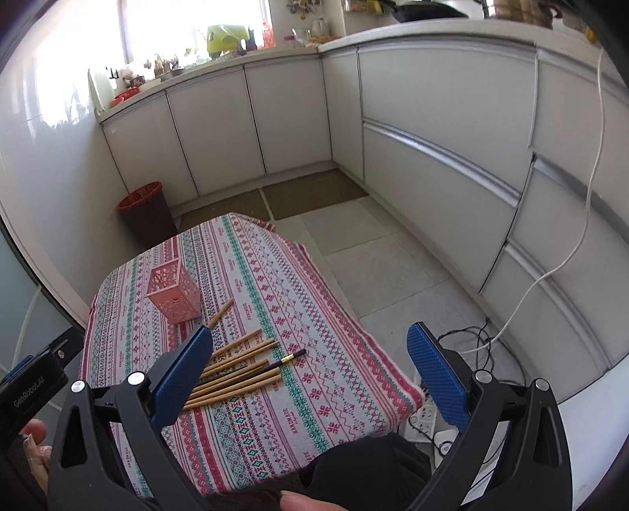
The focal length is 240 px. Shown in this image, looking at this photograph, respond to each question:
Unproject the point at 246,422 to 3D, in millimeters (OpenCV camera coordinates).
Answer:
(-91, 232, 281)

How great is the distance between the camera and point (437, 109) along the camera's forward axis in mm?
485

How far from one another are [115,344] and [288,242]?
1.589 feet

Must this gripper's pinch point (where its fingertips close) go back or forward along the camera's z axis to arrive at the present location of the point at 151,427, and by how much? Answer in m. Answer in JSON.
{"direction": "back", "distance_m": 0.086}

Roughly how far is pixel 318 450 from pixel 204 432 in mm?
171

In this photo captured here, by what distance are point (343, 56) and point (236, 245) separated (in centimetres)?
91.4

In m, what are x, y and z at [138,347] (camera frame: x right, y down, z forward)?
(-0.352, 0.181, 0.381)

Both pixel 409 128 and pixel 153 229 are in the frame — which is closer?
pixel 409 128

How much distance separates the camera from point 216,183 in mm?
1234

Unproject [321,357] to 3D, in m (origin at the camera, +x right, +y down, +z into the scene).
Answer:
(0.016, 0.150, 0.348)

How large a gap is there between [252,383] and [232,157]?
3.818ft

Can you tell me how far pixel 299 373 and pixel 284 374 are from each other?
0.02 m

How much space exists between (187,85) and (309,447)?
4.466ft

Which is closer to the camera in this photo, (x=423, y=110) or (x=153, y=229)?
(x=423, y=110)

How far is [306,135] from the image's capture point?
1216 millimetres

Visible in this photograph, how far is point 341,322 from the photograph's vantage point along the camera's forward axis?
394 mm

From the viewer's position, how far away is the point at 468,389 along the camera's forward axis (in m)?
0.06

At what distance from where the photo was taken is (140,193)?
101.8cm

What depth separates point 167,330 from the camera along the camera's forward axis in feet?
1.35

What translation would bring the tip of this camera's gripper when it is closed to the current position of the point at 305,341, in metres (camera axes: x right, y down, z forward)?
(-0.010, 0.094, 0.244)

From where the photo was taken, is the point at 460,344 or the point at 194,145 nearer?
the point at 460,344

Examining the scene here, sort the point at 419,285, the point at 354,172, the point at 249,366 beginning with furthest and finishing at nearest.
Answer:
1. the point at 354,172
2. the point at 419,285
3. the point at 249,366

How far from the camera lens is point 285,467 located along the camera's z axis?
9.04 inches

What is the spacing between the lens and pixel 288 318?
409 millimetres

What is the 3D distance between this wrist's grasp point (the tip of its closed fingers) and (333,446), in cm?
23.6

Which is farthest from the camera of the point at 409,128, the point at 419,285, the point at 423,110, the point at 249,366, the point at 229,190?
the point at 229,190

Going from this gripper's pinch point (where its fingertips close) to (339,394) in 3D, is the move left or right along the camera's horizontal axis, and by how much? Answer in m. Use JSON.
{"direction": "right", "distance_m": 0.039}
